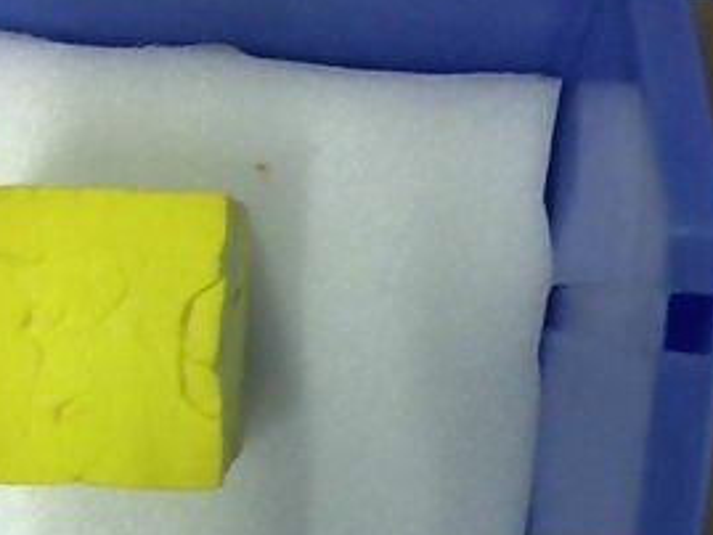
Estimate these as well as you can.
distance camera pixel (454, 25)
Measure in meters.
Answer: Pixel (454, 25) sits about 0.304m away.
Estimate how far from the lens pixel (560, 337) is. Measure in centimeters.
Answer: 29.5cm.
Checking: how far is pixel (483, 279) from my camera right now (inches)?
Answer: Its depth is about 12.3in.
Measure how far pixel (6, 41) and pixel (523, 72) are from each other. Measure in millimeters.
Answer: roughly 129mm
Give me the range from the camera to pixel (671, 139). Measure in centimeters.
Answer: Pixel (671, 139) sits about 22.5cm away.
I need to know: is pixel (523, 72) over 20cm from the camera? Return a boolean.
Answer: true
